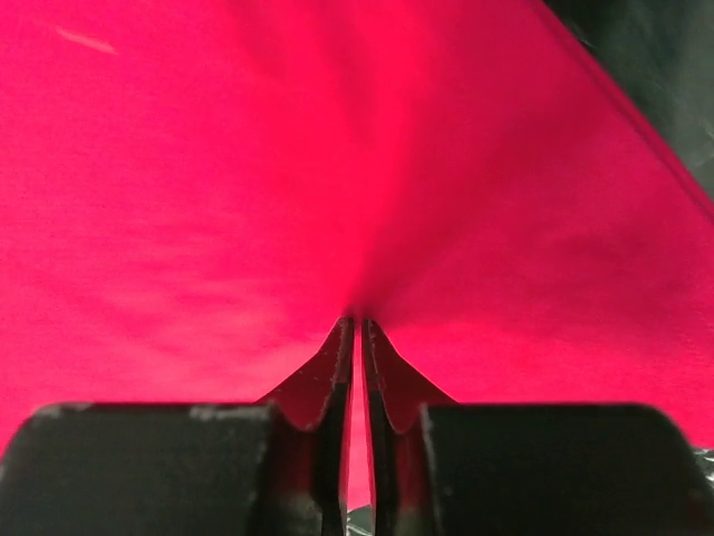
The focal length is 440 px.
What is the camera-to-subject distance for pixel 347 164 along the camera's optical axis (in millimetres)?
118

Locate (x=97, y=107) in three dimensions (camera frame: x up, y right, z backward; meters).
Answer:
(0.044, -0.070, -0.115)

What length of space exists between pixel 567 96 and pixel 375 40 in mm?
47

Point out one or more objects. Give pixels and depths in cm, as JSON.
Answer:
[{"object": "cloth", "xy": [223, 168], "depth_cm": 12.2}]

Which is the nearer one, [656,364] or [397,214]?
[397,214]

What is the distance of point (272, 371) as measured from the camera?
0.585ft

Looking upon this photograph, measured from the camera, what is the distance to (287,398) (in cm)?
8.3

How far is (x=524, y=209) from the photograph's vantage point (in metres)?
0.123

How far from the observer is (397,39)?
0.326 ft

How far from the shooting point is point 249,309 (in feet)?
0.510

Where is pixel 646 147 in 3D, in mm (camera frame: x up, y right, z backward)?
(32, 72, -109)

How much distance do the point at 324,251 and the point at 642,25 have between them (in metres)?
0.095

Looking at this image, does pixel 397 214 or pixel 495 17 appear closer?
pixel 495 17

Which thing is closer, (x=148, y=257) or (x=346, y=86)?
(x=346, y=86)

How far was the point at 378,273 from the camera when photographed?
0.137 m

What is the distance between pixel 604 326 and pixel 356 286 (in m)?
0.086

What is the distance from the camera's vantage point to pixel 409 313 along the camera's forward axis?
0.147 metres

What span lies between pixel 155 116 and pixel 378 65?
61mm
